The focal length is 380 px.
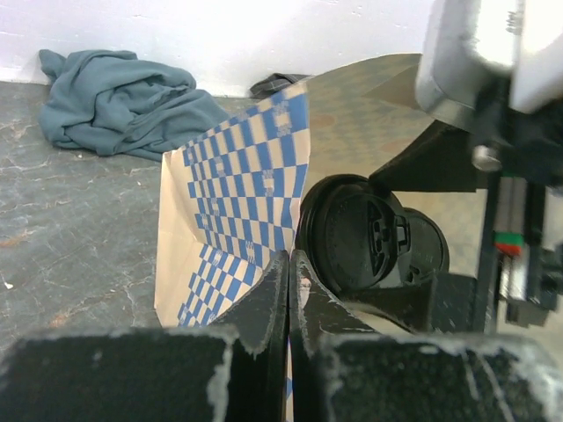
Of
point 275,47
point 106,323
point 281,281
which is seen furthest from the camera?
point 275,47

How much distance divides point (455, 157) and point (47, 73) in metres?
0.553

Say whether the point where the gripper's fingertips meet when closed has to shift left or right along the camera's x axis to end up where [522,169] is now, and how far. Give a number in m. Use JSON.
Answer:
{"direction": "right", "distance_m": 0.055}

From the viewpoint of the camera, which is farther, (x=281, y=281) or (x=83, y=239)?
(x=83, y=239)

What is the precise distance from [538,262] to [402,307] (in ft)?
0.201

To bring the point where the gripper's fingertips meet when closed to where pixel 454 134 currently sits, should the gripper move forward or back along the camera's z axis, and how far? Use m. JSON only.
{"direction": "forward", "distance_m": 0.029}

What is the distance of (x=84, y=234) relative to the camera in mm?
406

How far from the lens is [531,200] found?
0.112 metres

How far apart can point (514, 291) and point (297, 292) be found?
6.6cm

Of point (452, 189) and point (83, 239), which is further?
point (83, 239)

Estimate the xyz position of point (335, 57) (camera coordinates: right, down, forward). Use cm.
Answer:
(10.8, -30.5, 75.1)

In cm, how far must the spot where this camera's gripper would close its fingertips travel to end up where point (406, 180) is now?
11.6

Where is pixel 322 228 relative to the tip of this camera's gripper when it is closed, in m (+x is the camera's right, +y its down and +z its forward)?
(0.021, -0.009, 0.072)

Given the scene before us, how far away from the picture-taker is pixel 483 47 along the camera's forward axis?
0.074m

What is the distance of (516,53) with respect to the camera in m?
0.073

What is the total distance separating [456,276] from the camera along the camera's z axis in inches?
4.61

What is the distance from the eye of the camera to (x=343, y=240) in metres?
0.229

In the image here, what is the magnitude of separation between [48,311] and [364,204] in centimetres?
29.5

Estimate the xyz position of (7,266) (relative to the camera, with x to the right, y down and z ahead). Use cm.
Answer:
(-25.4, 5.2, 35.8)

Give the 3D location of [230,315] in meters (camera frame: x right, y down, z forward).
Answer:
(-0.012, 0.024, 0.087)

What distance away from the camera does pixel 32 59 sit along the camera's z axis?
543 millimetres

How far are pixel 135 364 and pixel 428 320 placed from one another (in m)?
0.106

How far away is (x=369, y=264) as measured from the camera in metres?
0.237

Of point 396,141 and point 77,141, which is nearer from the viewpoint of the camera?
point 396,141

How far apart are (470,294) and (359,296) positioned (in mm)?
95

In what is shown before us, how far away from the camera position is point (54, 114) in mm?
460

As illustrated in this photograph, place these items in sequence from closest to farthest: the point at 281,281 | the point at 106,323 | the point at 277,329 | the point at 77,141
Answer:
the point at 277,329 < the point at 281,281 < the point at 106,323 < the point at 77,141
